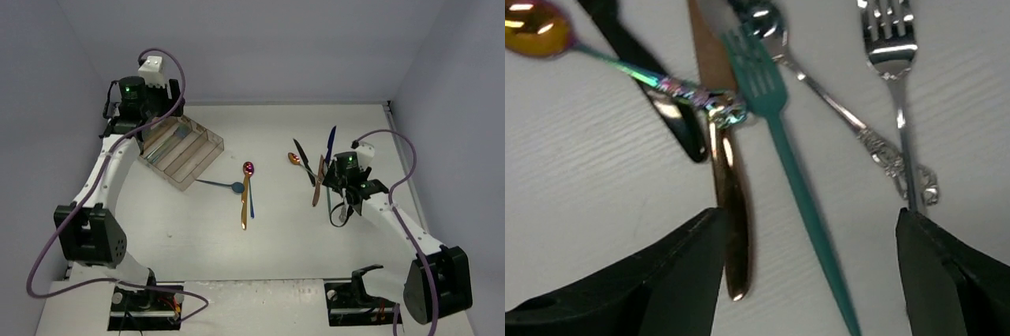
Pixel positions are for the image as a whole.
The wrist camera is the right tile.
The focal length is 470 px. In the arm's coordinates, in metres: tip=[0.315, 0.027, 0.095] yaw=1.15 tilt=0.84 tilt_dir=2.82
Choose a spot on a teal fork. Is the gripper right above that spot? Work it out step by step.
Teal fork: pixel (791, 158)
Where the gripper would land: (831, 190)
Error right in the picture ≈ -0.020 m
Error up in the picture ≈ 0.017 m
Picture right, in the arm's axes = (cos(yaw), sin(yaw)) = (cos(1.15), sin(1.15)) = (0.408, 0.913)
Picture up, in the arm's axes = (-sin(yaw), cos(yaw)) = (-0.913, 0.408)
Move = error right × picture right + error up × picture up = -0.020 × (0.408, 0.913) + 0.017 × (-0.913, 0.408) = (-0.024, -0.011) m
Target = tip + move = (0.315, 0.027) + (-0.024, -0.011) = (0.291, 0.016) m
Distance to move = √((-0.024)² + (-0.011)²) = 0.026 m
Lined up (within 0.02 m)? 0.026 ≥ 0.02, so no
